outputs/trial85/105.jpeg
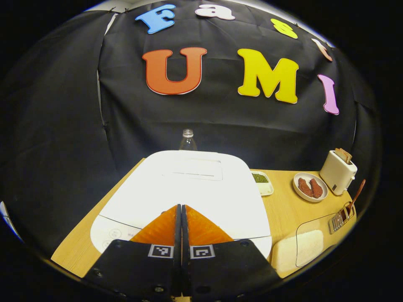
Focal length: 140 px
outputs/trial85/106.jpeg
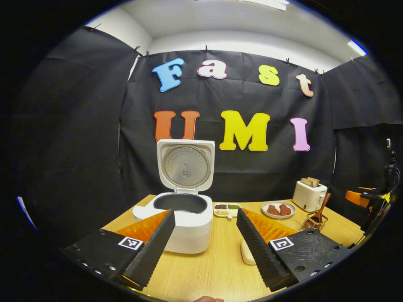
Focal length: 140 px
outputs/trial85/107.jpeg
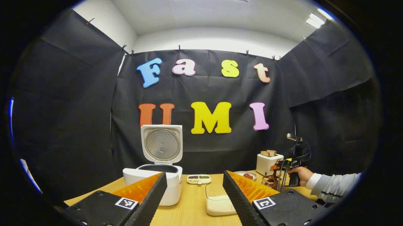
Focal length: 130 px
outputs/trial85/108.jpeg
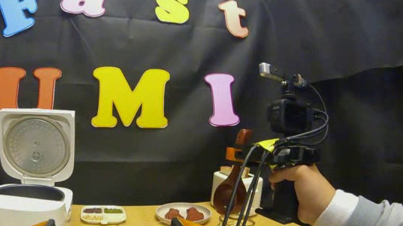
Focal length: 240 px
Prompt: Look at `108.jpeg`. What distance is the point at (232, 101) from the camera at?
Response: 1198 millimeters

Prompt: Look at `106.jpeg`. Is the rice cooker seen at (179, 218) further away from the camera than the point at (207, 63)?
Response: No

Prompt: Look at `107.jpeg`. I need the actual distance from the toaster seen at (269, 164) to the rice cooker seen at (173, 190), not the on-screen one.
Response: 588 millimeters

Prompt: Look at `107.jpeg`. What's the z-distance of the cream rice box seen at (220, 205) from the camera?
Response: 325 millimeters

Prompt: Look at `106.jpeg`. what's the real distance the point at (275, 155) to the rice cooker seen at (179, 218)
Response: 806 millimeters

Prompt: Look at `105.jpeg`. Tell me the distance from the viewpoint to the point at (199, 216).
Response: 125 millimeters

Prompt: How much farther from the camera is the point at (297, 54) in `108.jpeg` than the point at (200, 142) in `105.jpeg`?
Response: 634 millimeters

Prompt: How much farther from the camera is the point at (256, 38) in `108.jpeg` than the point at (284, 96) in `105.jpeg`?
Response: 773 millimeters

